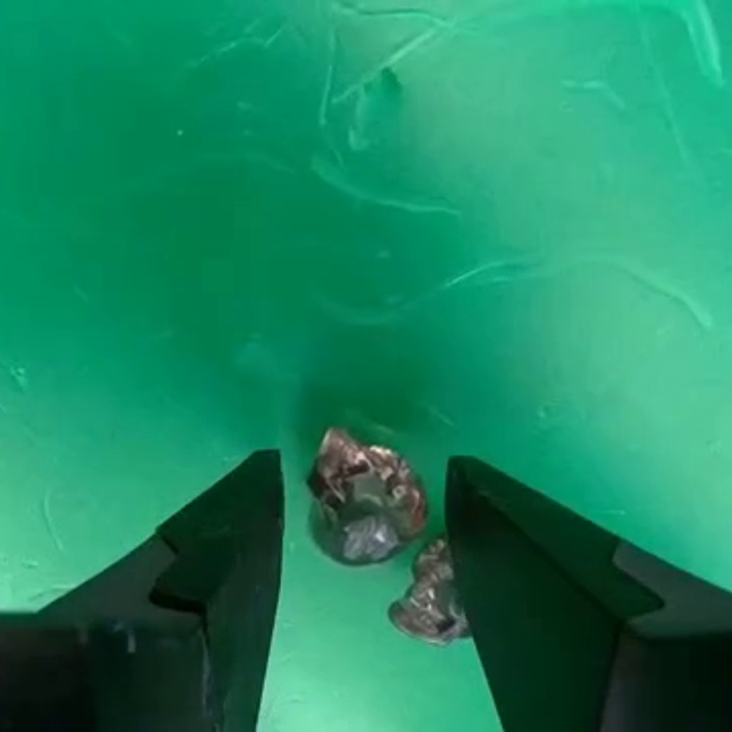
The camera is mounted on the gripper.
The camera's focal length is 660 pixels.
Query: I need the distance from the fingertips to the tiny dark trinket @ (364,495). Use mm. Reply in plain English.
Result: Distance from the fingertips to the tiny dark trinket @ (364,495): 4 mm.
